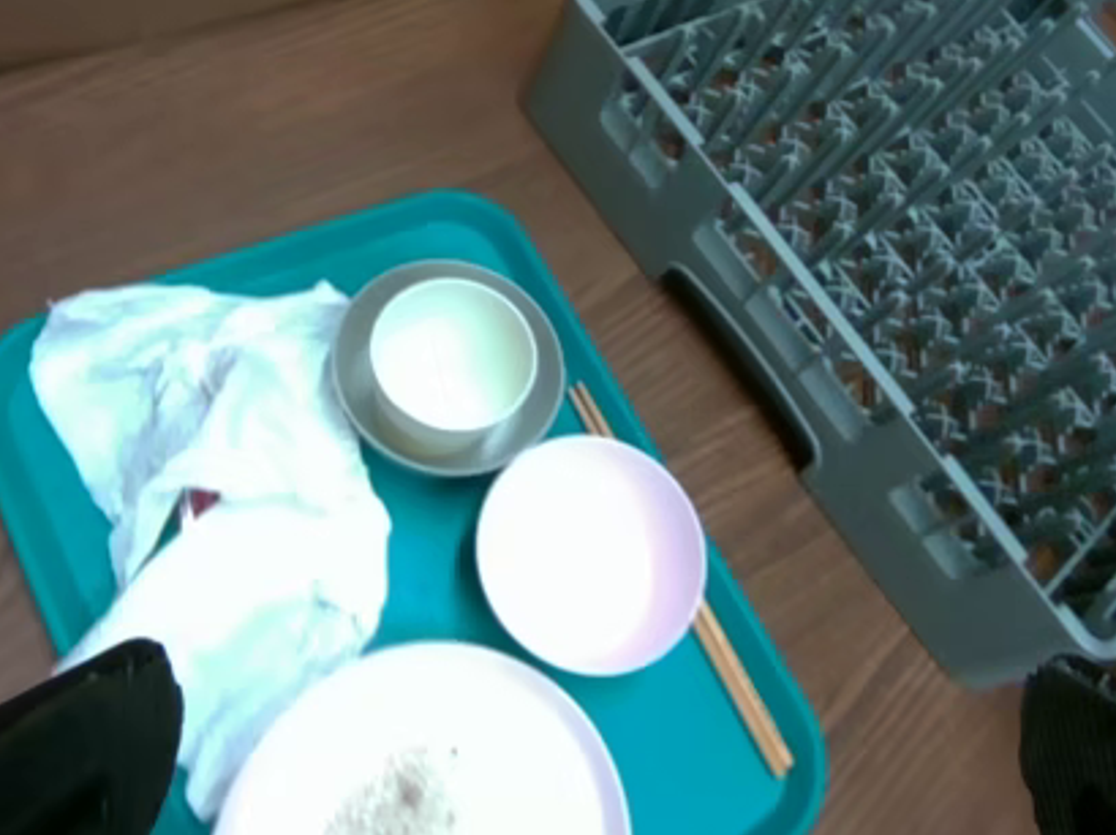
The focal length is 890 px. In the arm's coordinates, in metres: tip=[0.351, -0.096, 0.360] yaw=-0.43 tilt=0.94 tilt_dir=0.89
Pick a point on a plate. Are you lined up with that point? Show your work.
Plate: at (434, 697)
Going straight down, the gripper lands at: (348, 765)
Offset right in the image ≈ 0.037 m
Offset up in the image ≈ 0.030 m
Image right, in the arm's axes = (cos(yaw), sin(yaw)) = (cos(-0.43), sin(-0.43)) = (0.909, -0.417)
Image up, in the arm's axes = (-sin(yaw), cos(yaw)) = (0.417, 0.909)
Move = offset right * image right + offset up * image up = 0.037 * (0.909, -0.417) + 0.030 * (0.417, 0.909) = (0.046, 0.012) m
New position = tip + move = (0.351, -0.096) + (0.046, 0.012) = (0.397, -0.084) m
Distance to move = sqrt(0.046^2 + 0.012^2) = 0.048 m
Lined up (within 0.02 m)? 0.048 >= 0.02, so no
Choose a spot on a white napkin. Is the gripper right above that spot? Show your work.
White napkin: at (181, 384)
Going straight down, the gripper lands at: (348, 765)
Offset right in the image ≈ -0.100 m
Offset up in the image ≈ 0.165 m
Image right, in the arm's axes = (cos(yaw), sin(yaw)) = (cos(-0.43), sin(-0.43)) = (0.909, -0.417)
Image up, in the arm's axes = (-sin(yaw), cos(yaw)) = (0.417, 0.909)
Move = offset right * image right + offset up * image up = -0.100 * (0.909, -0.417) + 0.165 * (0.417, 0.909) = (-0.022, 0.192) m
New position = tip + move = (0.351, -0.096) + (-0.022, 0.192) = (0.329, 0.096) m
Distance to move = sqrt((-0.022)^2 + 0.192^2) = 0.193 m
Lined up (within 0.02 m)? 0.193 >= 0.02, so no
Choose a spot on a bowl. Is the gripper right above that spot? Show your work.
Bowl: at (592, 534)
Going straight down, the gripper lands at: (348, 765)
Offset right in the image ≈ 0.108 m
Offset up in the image ≈ 0.111 m
Image right, in the arm's axes = (cos(yaw), sin(yaw)) = (cos(-0.43), sin(-0.43)) = (0.909, -0.417)
Image up, in the arm's axes = (-sin(yaw), cos(yaw)) = (0.417, 0.909)
Move = offset right * image right + offset up * image up = 0.108 * (0.909, -0.417) + 0.111 * (0.417, 0.909) = (0.144, 0.056) m
New position = tip + move = (0.351, -0.096) + (0.144, 0.056) = (0.495, -0.040) m
Distance to move = sqrt(0.144^2 + 0.056^2) = 0.155 m
Lined up (within 0.02 m)? 0.155 >= 0.02, so no
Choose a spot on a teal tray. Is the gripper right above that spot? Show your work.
Teal tray: at (714, 809)
Going straight down, the gripper lands at: (348, 765)
Offset right in the image ≈ 0.188 m
Offset up in the image ≈ -0.018 m
Image right, in the arm's axes = (cos(yaw), sin(yaw)) = (cos(-0.43), sin(-0.43)) = (0.909, -0.417)
Image up, in the arm's axes = (-sin(yaw), cos(yaw)) = (0.417, 0.909)
Move = offset right * image right + offset up * image up = 0.188 * (0.909, -0.417) + (-0.018) * (0.417, 0.909) = (0.163, -0.095) m
New position = tip + move = (0.351, -0.096) + (0.163, -0.095) = (0.514, -0.191) m
Distance to move = sqrt(0.163^2 + (-0.095)^2) = 0.189 m
Lined up (within 0.02 m)? 0.189 >= 0.02, so no
